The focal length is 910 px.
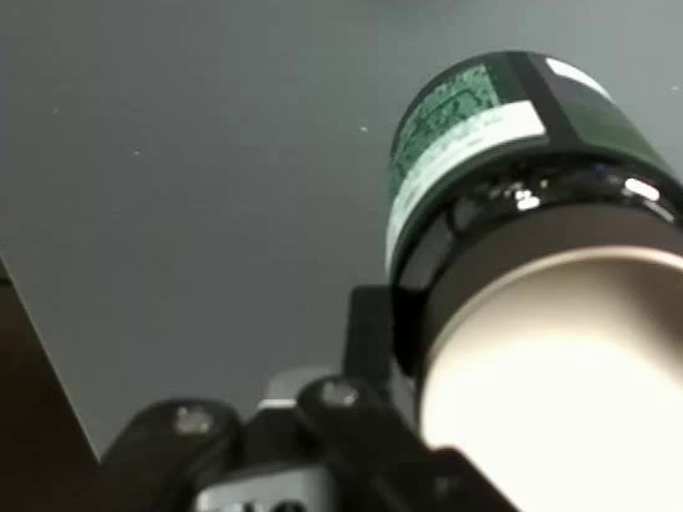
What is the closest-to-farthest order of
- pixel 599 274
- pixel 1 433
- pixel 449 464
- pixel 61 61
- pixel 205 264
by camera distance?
pixel 449 464
pixel 599 274
pixel 61 61
pixel 205 264
pixel 1 433

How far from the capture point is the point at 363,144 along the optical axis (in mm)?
423

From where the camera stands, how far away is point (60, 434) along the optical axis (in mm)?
1420

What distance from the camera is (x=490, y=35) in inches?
15.33

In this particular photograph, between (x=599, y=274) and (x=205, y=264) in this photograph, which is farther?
(x=205, y=264)

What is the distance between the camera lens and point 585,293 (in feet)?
0.458

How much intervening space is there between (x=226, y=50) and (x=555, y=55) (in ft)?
0.478

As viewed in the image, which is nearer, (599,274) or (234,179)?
(599,274)

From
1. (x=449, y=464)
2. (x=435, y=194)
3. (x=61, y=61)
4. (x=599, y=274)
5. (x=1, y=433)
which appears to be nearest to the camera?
(x=449, y=464)

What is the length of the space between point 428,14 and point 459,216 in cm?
24.4

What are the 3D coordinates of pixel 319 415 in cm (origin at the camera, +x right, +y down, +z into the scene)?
(-0.3, 2.1, 11.8)

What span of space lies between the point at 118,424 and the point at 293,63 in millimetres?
247

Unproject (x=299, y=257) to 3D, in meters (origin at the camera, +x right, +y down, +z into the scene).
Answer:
(-0.021, 0.001, 0.460)

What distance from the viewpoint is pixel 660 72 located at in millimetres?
388

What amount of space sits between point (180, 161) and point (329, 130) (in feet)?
0.245

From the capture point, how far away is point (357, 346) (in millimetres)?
139

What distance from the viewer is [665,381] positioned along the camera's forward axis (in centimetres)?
14.4

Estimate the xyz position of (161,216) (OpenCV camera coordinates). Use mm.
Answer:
(-88, -20, 458)

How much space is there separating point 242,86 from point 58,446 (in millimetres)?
1111

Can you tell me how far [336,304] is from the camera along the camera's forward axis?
0.472 meters

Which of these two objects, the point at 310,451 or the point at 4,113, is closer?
the point at 310,451

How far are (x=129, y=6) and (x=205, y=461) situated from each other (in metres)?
0.331

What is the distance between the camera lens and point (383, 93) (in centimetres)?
41.0
